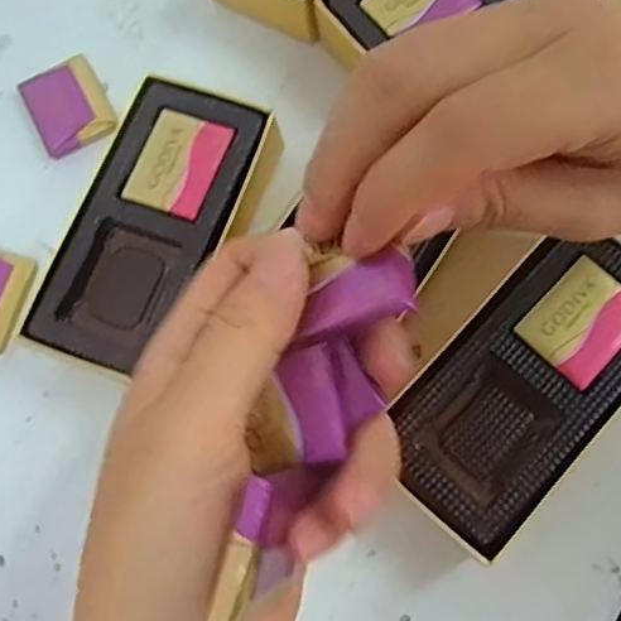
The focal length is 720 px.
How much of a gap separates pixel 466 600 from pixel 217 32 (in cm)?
25.8

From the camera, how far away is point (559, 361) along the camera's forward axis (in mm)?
241

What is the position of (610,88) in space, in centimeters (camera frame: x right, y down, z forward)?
(5.9, -4.4, 13.6)

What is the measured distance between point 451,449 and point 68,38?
247mm

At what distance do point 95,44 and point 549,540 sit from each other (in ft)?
0.93

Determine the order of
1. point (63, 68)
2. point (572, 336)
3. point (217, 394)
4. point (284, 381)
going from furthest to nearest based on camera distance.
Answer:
point (63, 68) > point (572, 336) > point (284, 381) > point (217, 394)

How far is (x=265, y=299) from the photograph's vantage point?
0.17m

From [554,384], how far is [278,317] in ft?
0.38

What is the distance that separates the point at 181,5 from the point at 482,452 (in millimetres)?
238

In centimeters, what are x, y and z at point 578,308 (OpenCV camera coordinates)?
(9.4, -0.1, 24.4)

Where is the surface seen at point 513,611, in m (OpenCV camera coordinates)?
(0.072, 0.107, 0.255)

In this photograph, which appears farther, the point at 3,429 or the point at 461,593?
the point at 3,429

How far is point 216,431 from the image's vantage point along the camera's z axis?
16.1 cm

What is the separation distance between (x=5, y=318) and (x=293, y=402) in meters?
0.16

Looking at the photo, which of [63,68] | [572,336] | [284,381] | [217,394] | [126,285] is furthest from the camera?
[63,68]

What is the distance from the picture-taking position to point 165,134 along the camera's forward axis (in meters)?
0.28

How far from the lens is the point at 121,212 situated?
274mm

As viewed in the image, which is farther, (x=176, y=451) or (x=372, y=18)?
(x=372, y=18)

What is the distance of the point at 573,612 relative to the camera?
0.25 meters

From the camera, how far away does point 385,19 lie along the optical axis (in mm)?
281

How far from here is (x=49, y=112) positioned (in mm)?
316

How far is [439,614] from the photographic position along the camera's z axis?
25.7cm

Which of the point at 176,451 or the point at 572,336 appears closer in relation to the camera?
the point at 176,451
